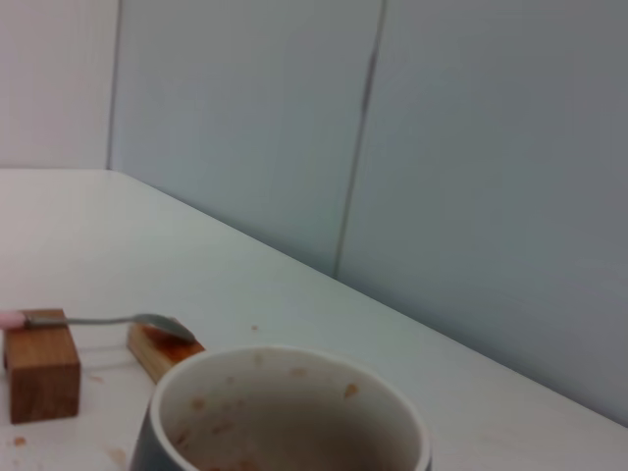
Along the viewing direction, how far away is the spoon at <99, 320>? Answer in a sentence.
It's 35.5 cm away.
Along the viewing direction, how far away is the point at <10, 44>? Answer in a sentence.
It's 68.5 cm away.
Along the viewing direction, how far away is the point at <581, 292>? Answer in a sentence.
It's 41.6 cm away.
Along the viewing direction, how far away is the point at <2, 298>? Answer in a sentence.
It's 39.2 cm away.
Along the viewing direction, how far away is the point at <549, 291>? Answer in a sentence.
It's 43.1 cm away.
